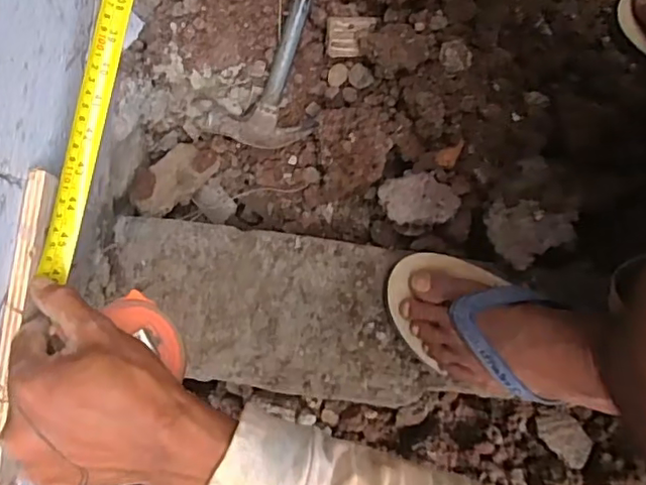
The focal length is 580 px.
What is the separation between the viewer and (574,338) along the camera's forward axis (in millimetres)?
551

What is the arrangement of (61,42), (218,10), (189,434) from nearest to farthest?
1. (189,434)
2. (61,42)
3. (218,10)

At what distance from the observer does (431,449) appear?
0.598m

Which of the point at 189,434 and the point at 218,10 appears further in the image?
the point at 218,10

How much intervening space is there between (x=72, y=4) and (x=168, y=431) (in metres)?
0.311

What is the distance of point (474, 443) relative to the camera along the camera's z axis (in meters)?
0.632

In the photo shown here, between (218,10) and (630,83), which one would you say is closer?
(218,10)

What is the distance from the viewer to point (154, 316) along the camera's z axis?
1.284 feet

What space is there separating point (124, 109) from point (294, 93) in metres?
0.180

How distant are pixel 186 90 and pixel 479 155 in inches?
12.28

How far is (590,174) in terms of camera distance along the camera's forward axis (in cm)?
60.4

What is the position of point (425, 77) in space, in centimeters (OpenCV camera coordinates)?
(10.0, -16.5, 57.4)

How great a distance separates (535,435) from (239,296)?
328 millimetres

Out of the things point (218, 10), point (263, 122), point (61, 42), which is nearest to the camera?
point (61, 42)

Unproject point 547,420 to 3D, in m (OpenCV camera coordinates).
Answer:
(0.222, 0.176, 0.656)

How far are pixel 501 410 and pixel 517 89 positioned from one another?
0.332m

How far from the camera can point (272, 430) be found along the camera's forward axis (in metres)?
0.350

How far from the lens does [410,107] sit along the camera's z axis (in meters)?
0.569

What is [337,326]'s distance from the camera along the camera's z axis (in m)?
0.601

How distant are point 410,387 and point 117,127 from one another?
0.385 meters

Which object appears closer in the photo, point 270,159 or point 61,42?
point 61,42

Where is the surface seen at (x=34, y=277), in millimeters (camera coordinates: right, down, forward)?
(-188, 23, 364)

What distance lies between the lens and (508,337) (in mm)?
558
